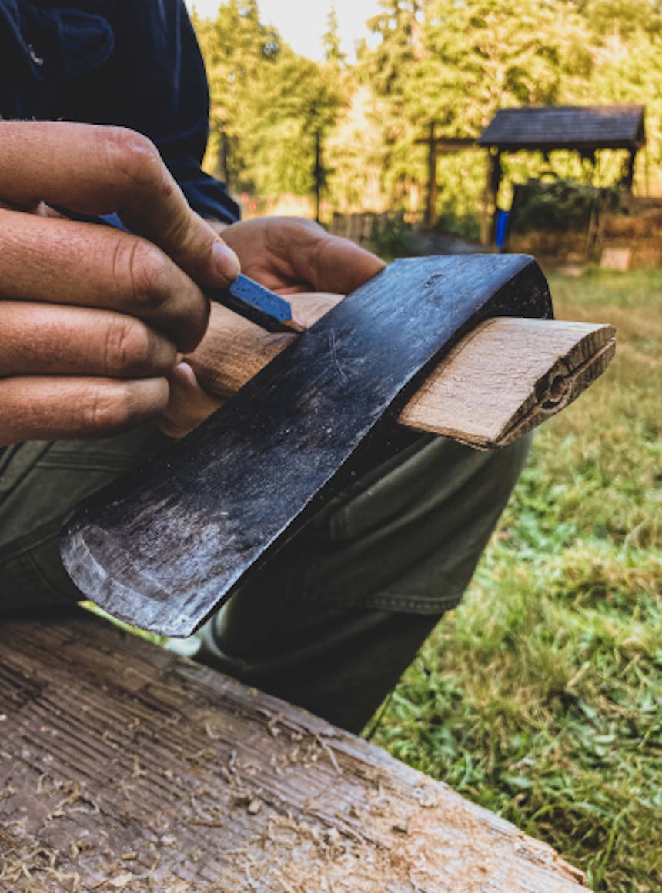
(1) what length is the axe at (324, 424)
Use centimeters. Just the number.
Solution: 17.5
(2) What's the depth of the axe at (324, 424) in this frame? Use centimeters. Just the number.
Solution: 29.7
